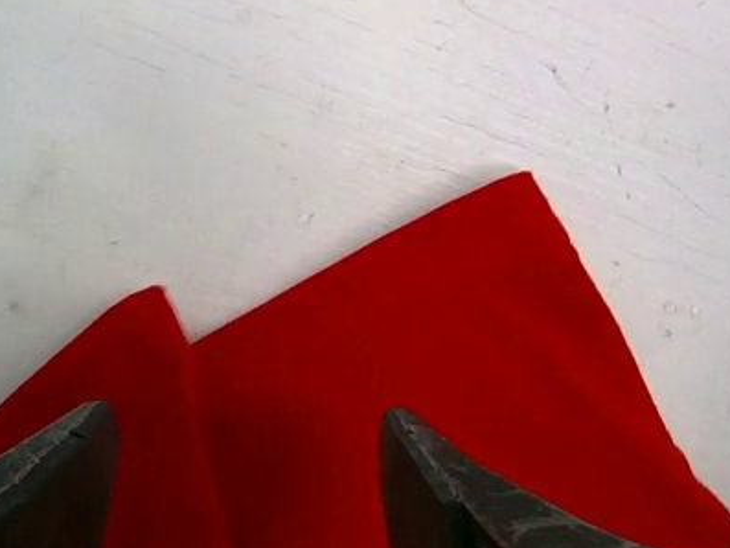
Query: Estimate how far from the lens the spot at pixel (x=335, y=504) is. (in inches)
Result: 7.4 in
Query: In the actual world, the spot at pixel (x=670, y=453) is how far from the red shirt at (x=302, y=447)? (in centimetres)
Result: 10.5 cm
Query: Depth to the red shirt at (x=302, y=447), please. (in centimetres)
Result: 19.0 cm
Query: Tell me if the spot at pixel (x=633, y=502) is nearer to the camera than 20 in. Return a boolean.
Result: True
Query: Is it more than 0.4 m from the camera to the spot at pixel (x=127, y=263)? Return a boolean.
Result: False
